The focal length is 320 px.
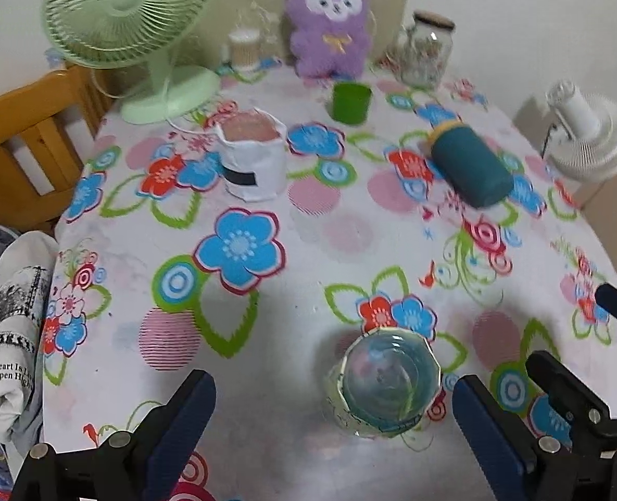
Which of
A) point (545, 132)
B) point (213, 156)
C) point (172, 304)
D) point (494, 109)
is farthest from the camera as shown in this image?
point (545, 132)

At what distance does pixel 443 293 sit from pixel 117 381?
30.0cm

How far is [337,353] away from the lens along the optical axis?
0.241 meters

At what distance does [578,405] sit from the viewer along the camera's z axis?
0.306ft

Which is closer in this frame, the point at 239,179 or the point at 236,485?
the point at 236,485

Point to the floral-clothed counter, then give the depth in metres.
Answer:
(276,245), 0.296 metres

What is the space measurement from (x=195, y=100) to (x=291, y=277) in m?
0.342

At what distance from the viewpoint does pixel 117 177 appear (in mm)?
351

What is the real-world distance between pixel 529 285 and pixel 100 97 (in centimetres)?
72.1

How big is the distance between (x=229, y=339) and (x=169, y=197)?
7.12 inches

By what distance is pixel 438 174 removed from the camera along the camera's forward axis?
1.200ft

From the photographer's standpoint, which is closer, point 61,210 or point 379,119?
point 379,119

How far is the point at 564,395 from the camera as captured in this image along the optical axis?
10.2 centimetres

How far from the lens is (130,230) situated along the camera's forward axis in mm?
303

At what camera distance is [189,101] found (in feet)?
1.409

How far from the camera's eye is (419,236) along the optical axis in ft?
1.015

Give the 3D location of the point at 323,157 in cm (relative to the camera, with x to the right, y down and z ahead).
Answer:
(1.7, -11.1, 37.0)

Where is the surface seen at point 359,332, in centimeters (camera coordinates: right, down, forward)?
(4.1, 6.6, 25.1)
